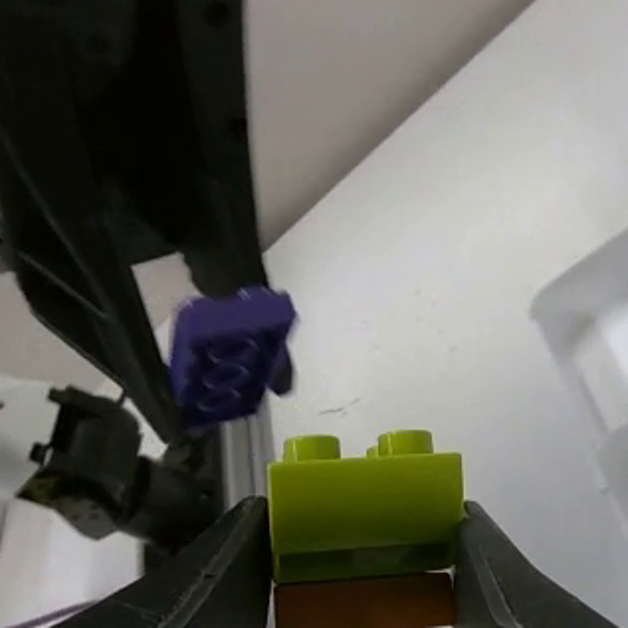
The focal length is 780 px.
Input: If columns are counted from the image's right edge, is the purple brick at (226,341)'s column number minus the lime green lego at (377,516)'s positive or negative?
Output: positive
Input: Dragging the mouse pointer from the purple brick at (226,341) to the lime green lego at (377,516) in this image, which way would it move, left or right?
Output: right
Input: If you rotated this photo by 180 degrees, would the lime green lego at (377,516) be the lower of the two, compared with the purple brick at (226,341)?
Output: no
